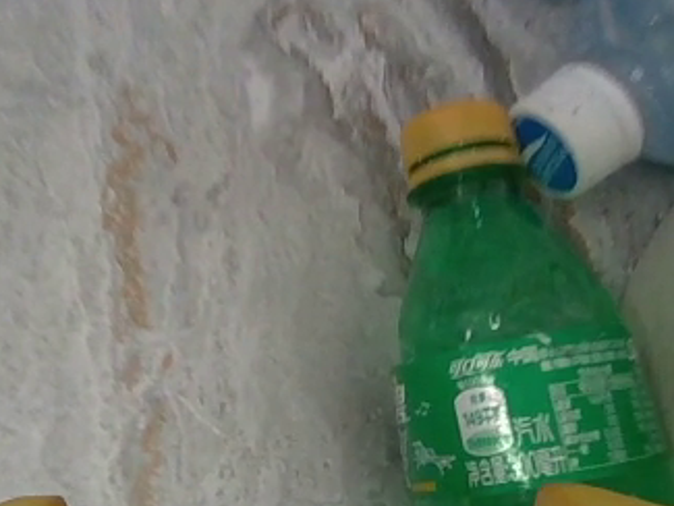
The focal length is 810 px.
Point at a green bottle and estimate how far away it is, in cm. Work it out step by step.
Position in the image: (523, 432)
Edge pixels: (401, 429), (650, 383)
Span in the image = √((650 - 401)² + (429 - 383)²) = 253 px
Real span ≈ 5.6 cm
Distance = focal length · real span / span in the image = 810 · 5.6 / 253 = 17.9 cm
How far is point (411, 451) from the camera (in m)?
0.18
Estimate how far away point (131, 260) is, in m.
0.23
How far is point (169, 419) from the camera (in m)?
0.22
